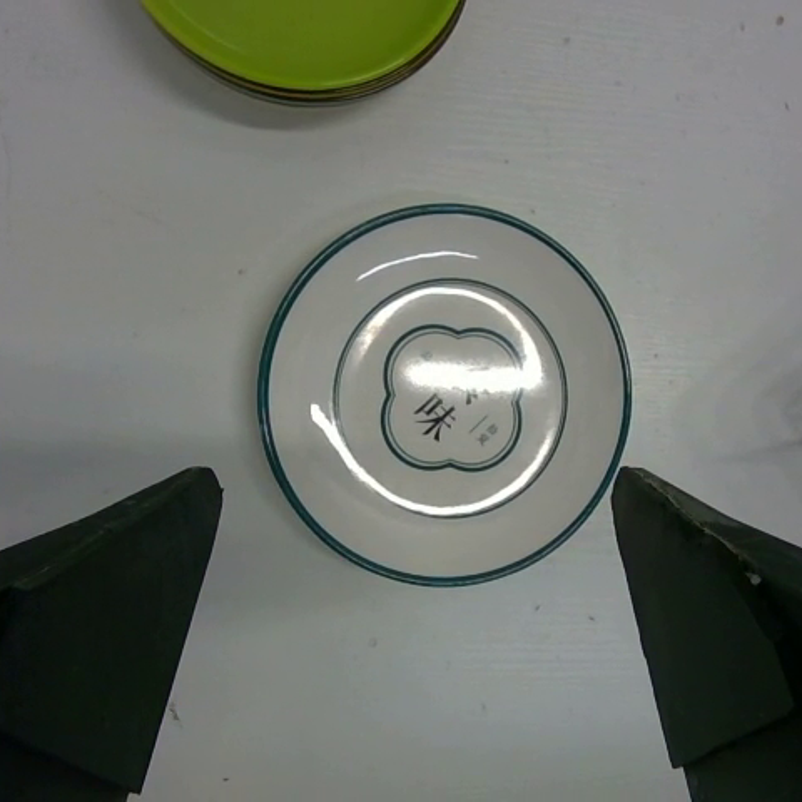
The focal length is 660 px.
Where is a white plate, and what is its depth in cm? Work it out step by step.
Position in the image: (445, 371)
Edge pixels: (443, 206), (443, 583)
Span in pixels = 583 - 206 = 377 px
Physical span ≈ 18.3 cm
Distance = focal length × physical span / span in pixels = 660 × 18.3 / 377 = 32.0 cm
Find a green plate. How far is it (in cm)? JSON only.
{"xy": [308, 45], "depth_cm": 28.0}
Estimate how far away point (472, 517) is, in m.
0.325
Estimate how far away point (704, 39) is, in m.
0.346
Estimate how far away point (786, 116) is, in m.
0.357
